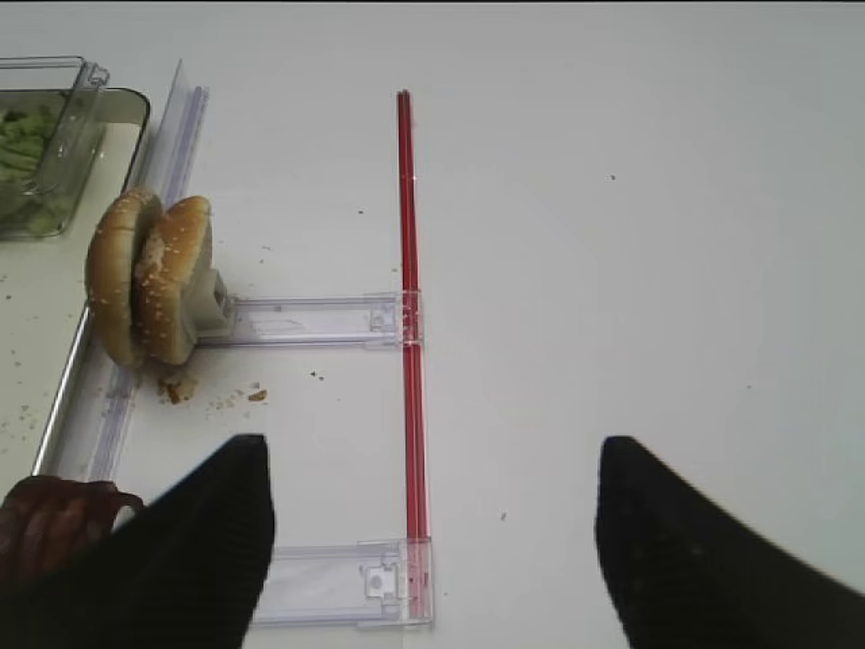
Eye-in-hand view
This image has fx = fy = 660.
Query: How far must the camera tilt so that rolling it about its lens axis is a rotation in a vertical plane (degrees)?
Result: approximately 55°
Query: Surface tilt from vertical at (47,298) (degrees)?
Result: approximately 89°
